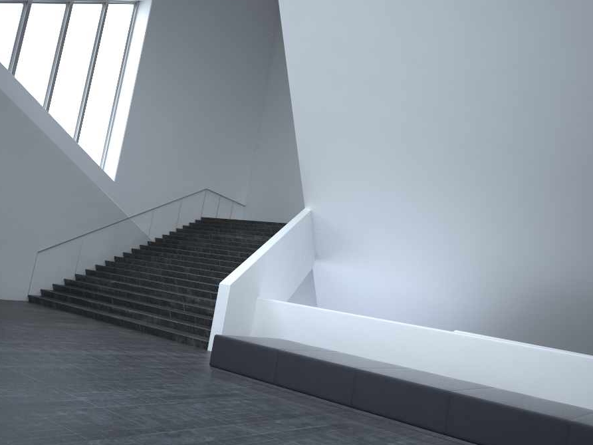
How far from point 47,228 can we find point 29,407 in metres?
11.4

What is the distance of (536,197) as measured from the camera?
36.1 ft

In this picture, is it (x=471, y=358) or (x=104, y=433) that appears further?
(x=471, y=358)

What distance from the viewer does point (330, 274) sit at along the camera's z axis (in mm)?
18555

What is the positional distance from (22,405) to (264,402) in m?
2.77

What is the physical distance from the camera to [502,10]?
9.09 m

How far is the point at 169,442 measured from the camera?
4667mm

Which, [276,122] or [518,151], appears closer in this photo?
[518,151]

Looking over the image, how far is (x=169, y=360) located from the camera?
899cm

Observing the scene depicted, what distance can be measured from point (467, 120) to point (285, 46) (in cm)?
452

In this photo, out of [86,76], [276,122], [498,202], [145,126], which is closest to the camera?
[498,202]

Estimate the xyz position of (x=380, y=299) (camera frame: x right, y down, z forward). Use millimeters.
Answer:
(2481, 2273, 17412)

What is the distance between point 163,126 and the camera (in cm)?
1968

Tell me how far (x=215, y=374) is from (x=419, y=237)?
24.8ft

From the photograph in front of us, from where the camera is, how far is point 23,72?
15.0 metres

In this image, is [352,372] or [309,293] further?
[309,293]

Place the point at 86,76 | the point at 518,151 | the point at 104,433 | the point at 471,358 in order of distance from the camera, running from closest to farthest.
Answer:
1. the point at 104,433
2. the point at 471,358
3. the point at 518,151
4. the point at 86,76

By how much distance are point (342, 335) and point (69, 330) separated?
499 cm

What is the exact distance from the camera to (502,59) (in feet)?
31.6

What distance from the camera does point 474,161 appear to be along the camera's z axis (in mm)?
11489

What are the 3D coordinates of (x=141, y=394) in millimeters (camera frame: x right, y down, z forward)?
(-1623, 1808, 6231)

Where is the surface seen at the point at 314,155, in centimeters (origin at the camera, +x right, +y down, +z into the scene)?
(45, -170, 1503)

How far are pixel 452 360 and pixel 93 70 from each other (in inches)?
511
